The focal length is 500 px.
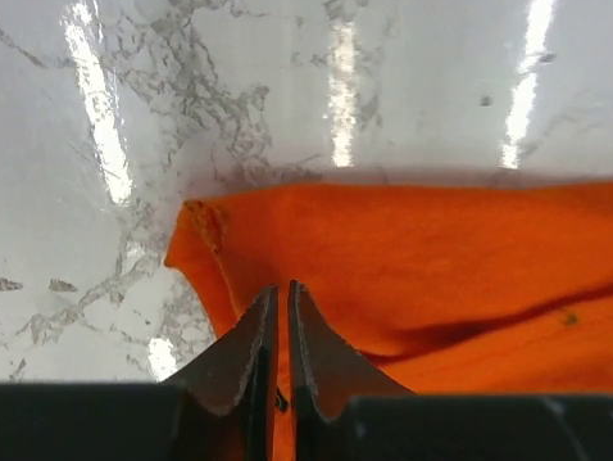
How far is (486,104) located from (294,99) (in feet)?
0.211

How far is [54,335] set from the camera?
0.590 feet

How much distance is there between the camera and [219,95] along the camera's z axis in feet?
0.485

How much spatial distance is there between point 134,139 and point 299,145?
5.1 cm

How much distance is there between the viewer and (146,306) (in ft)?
0.595

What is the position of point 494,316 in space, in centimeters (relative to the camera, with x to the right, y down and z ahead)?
(7.4, 3.4, 20.1)

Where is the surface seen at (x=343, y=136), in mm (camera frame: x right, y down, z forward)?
(12, -30, 163)

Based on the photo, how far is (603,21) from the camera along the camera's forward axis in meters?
0.160

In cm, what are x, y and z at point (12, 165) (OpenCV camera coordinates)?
(-8.8, -2.0, 14.6)

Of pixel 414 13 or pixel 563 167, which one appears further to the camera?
pixel 563 167

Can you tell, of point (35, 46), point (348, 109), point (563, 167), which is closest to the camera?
point (35, 46)

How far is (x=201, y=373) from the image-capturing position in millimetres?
84

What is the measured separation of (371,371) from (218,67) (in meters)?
0.098

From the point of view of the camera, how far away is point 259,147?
0.521ft

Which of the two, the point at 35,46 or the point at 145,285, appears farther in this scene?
the point at 145,285

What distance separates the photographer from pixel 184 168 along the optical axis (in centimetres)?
15.7

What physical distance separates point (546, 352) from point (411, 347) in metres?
0.063

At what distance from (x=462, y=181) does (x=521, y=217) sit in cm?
2.6

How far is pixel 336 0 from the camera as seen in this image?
0.463 ft

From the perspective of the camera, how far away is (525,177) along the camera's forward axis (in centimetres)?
18.5

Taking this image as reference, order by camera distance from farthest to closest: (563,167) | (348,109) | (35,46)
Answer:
(563,167) → (348,109) → (35,46)

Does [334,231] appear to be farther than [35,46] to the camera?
Yes

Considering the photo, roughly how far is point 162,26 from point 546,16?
11.5 cm
